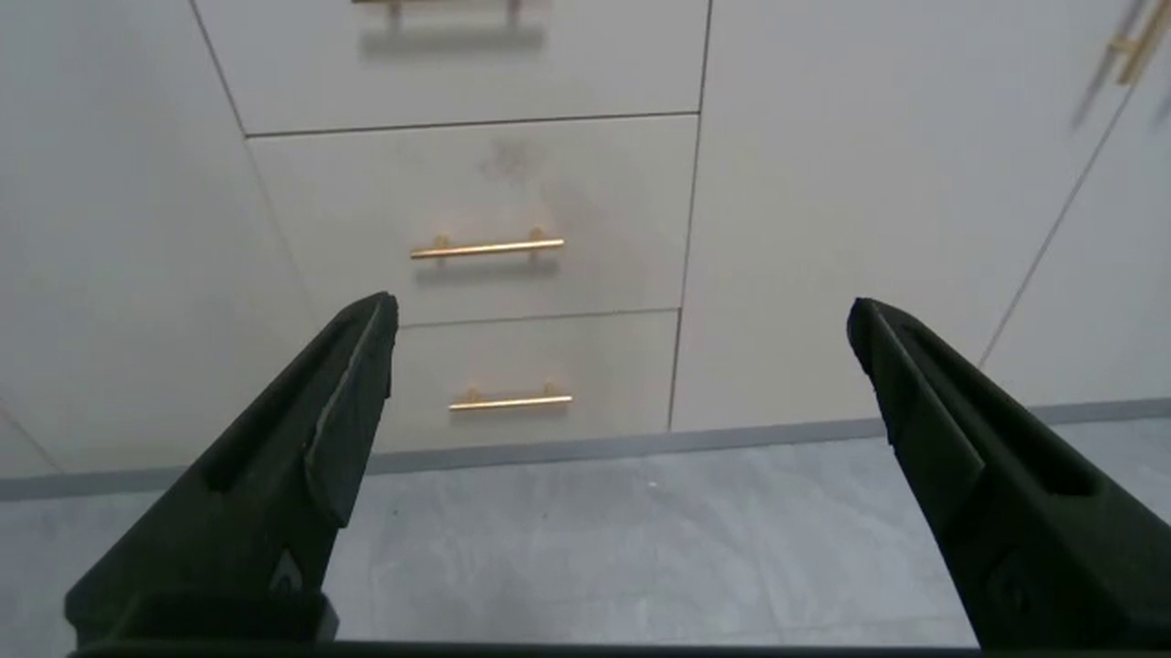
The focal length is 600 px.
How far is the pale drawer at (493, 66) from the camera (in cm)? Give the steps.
Physical size: about 40.7 cm
Opposite edges: (222, 66), (701, 66)
Apparent size = 701 - 222 = 479 px
Distance = focal length * physical size / apparent size = 600 * 40.7 / 479 = 51.0 cm
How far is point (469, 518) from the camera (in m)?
0.813
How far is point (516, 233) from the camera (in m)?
0.623
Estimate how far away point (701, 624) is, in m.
0.709
